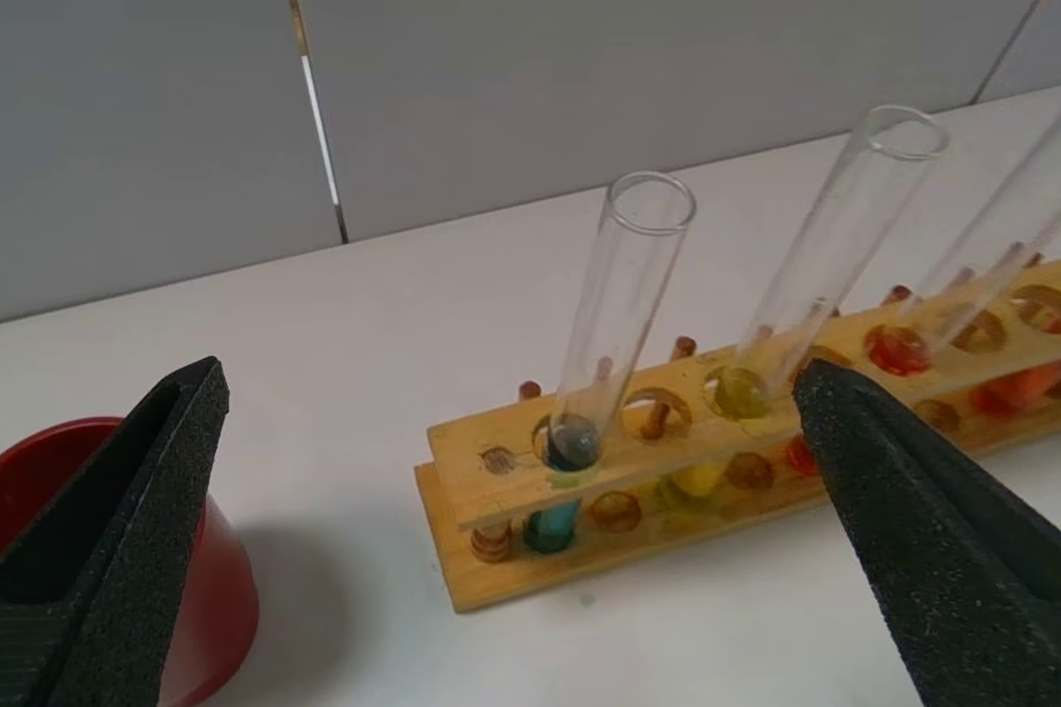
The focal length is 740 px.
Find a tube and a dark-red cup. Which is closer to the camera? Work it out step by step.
Tube: pixel (643, 208), depth ≈ 16.4 cm
Dark-red cup: pixel (16, 484), depth ≈ 23.8 cm
Compare the depths: 16.4 < 23.8
Closer to the camera: tube
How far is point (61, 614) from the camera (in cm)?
7.3
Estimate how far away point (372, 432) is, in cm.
34.6
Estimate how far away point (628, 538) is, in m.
0.30
